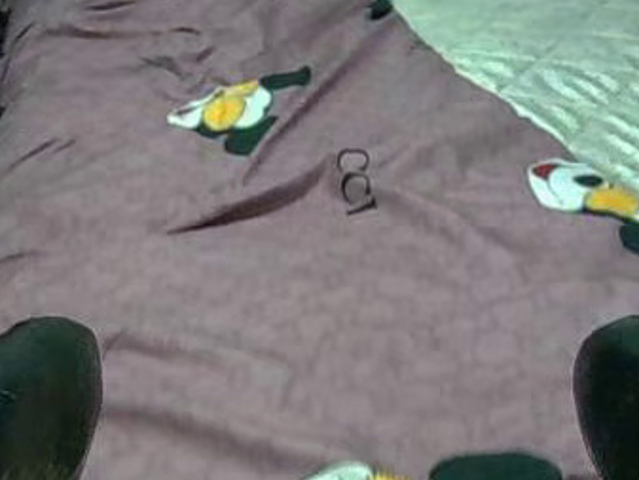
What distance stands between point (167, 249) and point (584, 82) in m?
0.431

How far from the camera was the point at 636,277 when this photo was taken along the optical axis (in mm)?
421

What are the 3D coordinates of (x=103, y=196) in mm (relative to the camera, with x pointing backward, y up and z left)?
(-552, 30, 154)

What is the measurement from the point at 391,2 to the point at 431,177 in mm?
407

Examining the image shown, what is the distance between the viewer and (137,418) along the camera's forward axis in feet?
1.160

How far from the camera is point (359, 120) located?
2.018ft

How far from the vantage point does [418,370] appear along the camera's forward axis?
372mm

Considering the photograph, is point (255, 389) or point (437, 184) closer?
point (255, 389)

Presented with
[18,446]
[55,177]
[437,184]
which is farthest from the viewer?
[55,177]

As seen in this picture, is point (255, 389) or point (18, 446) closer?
point (18, 446)

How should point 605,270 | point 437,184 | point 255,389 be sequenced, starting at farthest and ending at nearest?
point 437,184, point 605,270, point 255,389

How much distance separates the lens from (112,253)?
48.2cm

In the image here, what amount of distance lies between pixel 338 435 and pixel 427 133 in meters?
0.298

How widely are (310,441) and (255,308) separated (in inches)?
4.31

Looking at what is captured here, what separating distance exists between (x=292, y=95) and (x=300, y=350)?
32.4 centimetres

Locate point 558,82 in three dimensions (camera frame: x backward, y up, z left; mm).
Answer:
(-718, 140, -215)

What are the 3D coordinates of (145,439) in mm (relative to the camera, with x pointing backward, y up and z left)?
(-343, -91, 79)

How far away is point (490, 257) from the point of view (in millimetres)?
448

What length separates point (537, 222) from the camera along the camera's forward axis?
1.562 ft

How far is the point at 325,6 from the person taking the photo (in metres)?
0.828

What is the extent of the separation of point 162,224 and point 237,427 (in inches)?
8.13

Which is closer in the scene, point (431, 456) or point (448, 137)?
point (431, 456)

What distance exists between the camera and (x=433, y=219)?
48.4 cm
